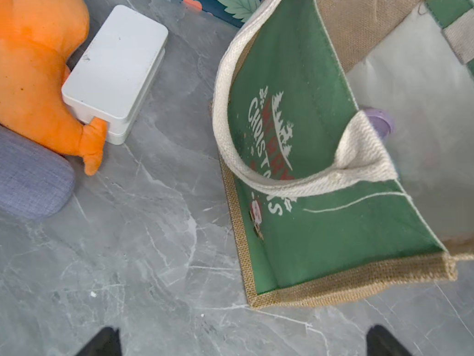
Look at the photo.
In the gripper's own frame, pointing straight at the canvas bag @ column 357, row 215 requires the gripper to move down.
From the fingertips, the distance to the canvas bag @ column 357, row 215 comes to 12.2 centimeters.
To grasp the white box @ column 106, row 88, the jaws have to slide left.
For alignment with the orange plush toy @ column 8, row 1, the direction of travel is left.
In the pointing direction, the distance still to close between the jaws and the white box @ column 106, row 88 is 25.7 centimeters.
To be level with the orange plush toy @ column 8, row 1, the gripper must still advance 25.1 centimeters.
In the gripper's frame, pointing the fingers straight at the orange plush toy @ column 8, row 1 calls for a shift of 22.0 centimeters left and 8.6 centimeters up.
